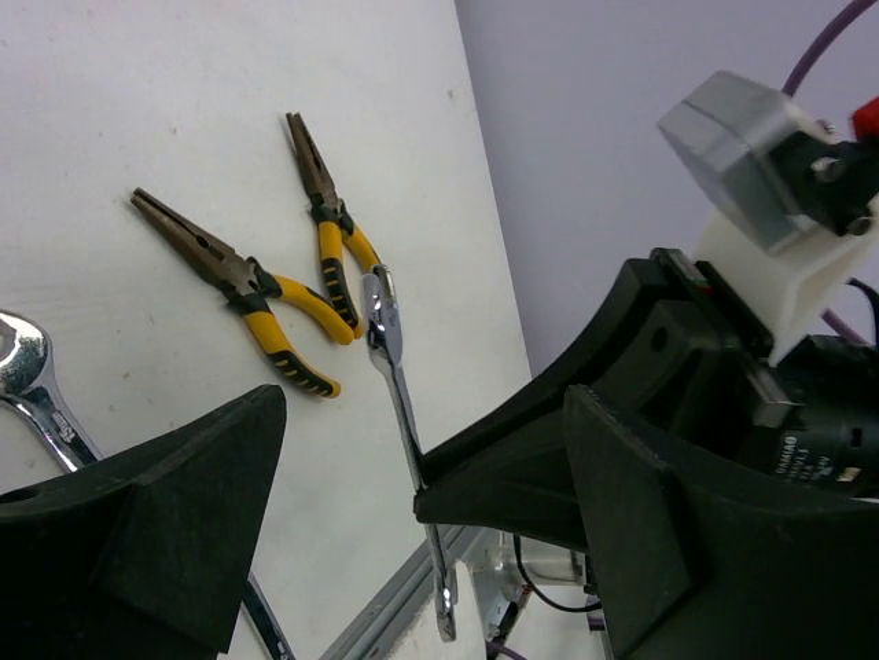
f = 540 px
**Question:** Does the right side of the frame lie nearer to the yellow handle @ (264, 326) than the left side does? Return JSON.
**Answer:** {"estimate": "no"}

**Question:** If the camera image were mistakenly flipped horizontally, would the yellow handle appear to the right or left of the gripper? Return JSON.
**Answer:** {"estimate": "right"}

